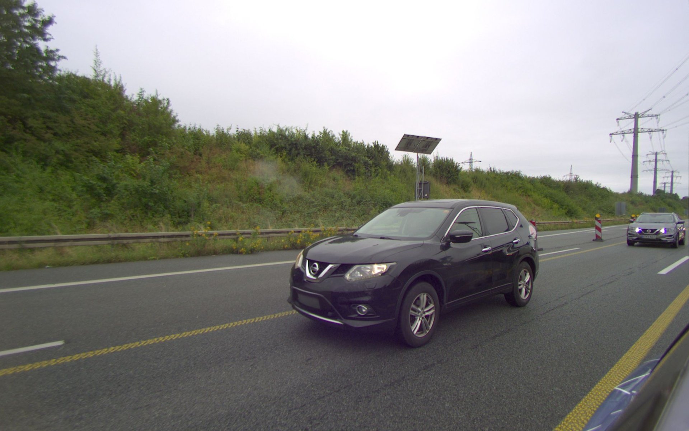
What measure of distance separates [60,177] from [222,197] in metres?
6.49

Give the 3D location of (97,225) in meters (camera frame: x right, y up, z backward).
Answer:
(-8.97, -0.48, -13.18)

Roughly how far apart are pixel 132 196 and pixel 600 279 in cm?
1619

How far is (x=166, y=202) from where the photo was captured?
1546cm

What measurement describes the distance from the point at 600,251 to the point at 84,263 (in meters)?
17.5

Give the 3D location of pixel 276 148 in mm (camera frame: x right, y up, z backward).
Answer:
(-4648, 4390, -25927)

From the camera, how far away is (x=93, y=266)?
935 centimetres

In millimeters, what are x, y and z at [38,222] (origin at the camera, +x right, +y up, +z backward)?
(-10145, -372, -12009)

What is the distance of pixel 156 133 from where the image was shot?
18943 mm

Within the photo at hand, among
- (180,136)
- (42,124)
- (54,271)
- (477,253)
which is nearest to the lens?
(477,253)

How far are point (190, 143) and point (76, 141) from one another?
589 cm

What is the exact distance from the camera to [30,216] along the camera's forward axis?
36.1ft

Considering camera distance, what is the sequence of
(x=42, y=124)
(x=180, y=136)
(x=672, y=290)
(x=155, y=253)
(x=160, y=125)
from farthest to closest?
1. (x=180, y=136)
2. (x=160, y=125)
3. (x=42, y=124)
4. (x=155, y=253)
5. (x=672, y=290)

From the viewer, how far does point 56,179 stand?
14.4 m

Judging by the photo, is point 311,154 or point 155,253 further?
point 311,154

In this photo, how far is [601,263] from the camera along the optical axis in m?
10.4

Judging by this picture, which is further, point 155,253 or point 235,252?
point 235,252

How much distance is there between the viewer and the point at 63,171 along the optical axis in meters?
14.6

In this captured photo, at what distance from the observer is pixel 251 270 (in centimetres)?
882

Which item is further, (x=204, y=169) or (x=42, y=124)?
(x=204, y=169)

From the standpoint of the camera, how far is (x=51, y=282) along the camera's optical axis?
720cm

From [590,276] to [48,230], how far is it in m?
15.3

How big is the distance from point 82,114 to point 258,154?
9986mm
